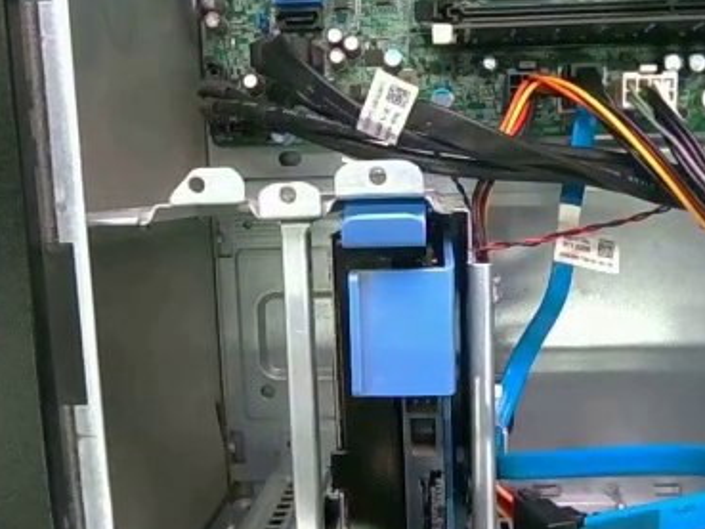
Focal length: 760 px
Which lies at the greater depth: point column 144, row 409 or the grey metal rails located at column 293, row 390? Point column 144, row 409
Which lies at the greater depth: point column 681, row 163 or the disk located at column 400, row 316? Point column 681, row 163
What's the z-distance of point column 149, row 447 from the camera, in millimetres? 229 mm
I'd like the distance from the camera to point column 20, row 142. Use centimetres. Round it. 14 cm
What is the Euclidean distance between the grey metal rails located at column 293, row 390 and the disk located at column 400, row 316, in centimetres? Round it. 3 cm
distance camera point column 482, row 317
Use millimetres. 161 mm
